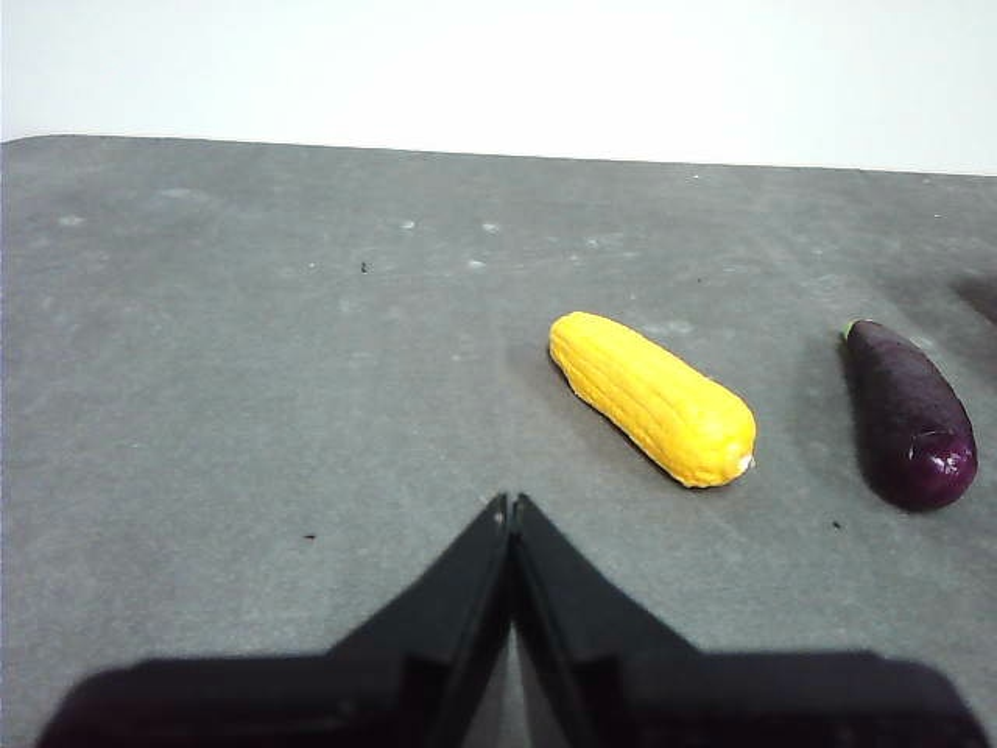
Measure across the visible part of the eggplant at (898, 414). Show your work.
Physical size: about 5.3 cm
Endpoints: (854, 422), (962, 404)
Apparent size = sqrt((962 - 854)^2 + (422 - 404)^2) = 109 px
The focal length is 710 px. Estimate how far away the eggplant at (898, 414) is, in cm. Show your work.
Depth = focal length * physical size / apparent size = 710 * 5.3 / 109 = 34.5 cm
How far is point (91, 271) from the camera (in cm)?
43.5
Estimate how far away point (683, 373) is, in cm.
32.4
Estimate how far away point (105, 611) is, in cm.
23.8
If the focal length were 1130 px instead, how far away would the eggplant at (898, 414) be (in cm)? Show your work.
Depth = focal length * physical size / apparent size = 1130 * 5.3 / 109 = 54.9 cm
